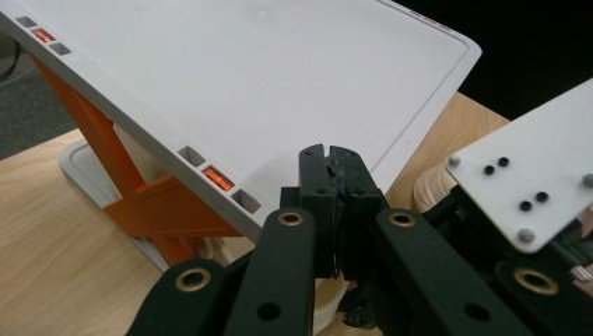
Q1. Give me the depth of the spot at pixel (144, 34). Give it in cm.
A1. It's 15.3 centimetres away.

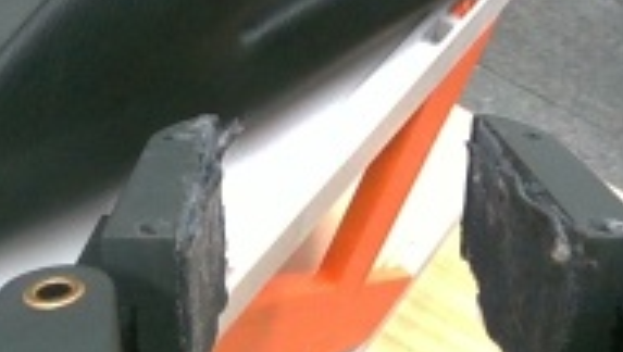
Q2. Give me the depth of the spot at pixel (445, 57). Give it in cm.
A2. It's 17.6 centimetres away.

